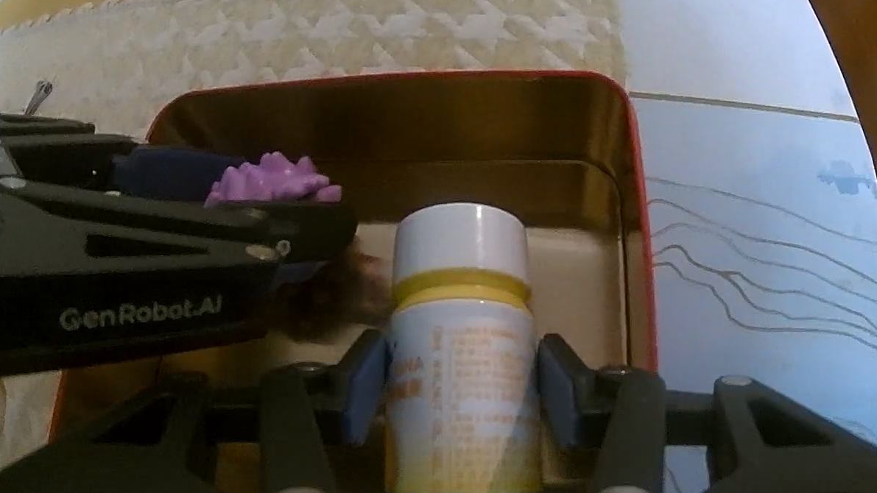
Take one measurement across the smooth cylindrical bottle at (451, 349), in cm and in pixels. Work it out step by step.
Physical span ≈ 3.5 cm
Edge pixels: (390, 349), (536, 349)
Span in the image = 536 - 390 = 146 px
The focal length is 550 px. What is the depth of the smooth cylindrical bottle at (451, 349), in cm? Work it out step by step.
Depth = focal length · physical span / span in the image = 550 · 3.5 / 146 = 13.2 cm
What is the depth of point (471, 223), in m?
0.146
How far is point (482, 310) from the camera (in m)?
0.127
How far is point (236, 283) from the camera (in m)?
0.101
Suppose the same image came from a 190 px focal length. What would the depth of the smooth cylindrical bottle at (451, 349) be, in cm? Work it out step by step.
Depth = focal length · physical span / span in the image = 190 · 3.5 / 146 = 4.6 cm
